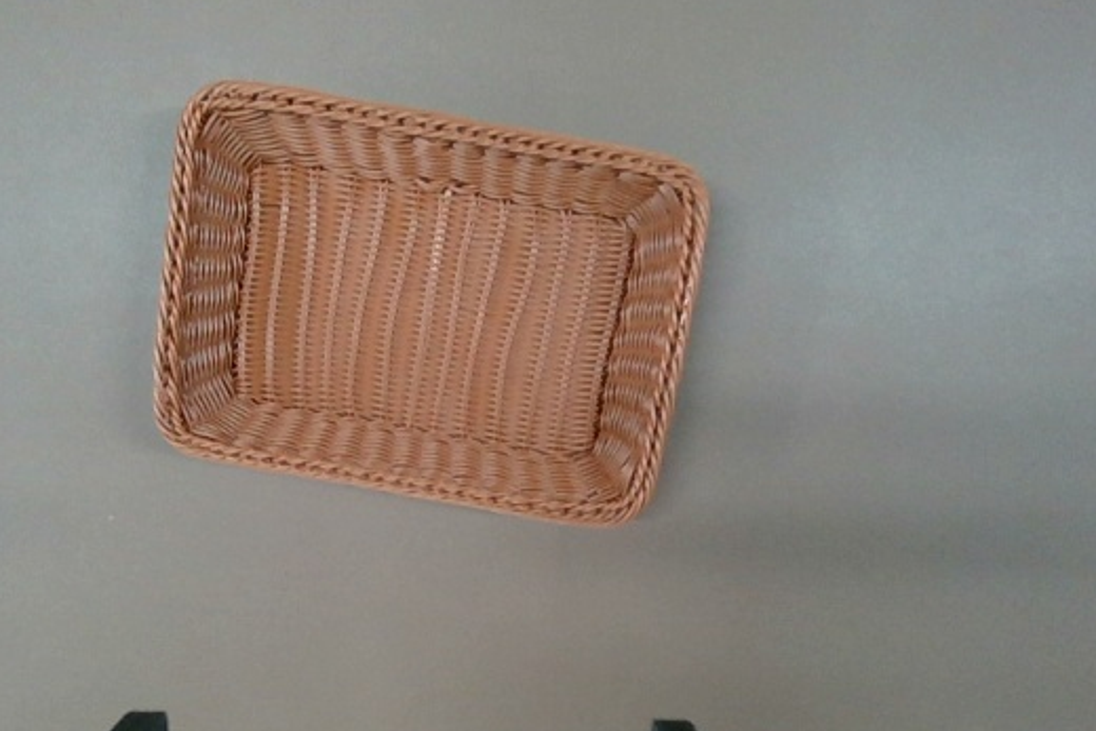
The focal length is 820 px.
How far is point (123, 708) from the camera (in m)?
0.656
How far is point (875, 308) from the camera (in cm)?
58.8
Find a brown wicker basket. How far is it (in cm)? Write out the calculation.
Location: (420, 304)
Endpoints: (166, 258), (681, 350)
Apparent size = sqrt((681 - 166)^2 + (350 - 258)^2) = 523 px
True size: about 34.3 cm
Distance from the camera = focal length * true size / apparent size = 820 * 34.3 / 523 = 53.8 cm
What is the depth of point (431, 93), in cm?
56.7
